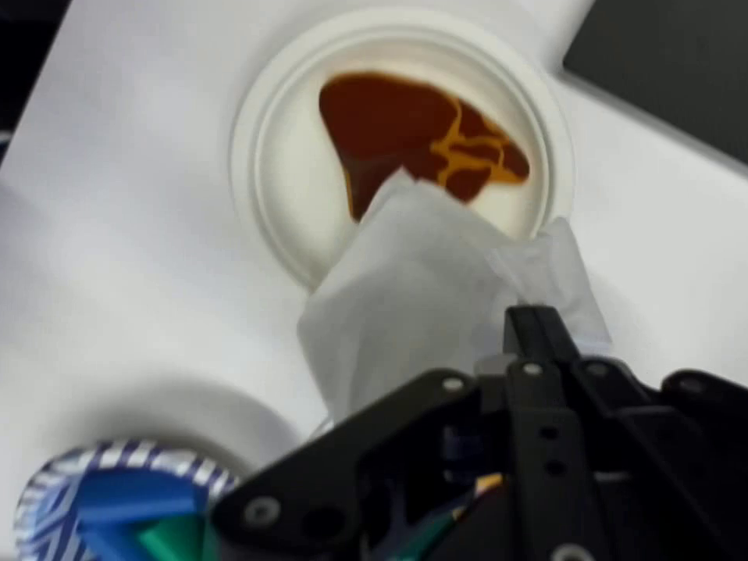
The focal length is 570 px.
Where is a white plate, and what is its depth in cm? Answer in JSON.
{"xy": [247, 166], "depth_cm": 26.6}
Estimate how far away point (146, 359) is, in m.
0.312
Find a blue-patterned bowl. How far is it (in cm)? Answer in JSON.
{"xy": [37, 498], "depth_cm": 29.5}
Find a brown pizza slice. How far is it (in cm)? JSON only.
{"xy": [391, 124], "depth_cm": 25.8}
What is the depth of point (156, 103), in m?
0.258
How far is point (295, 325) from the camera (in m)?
0.301
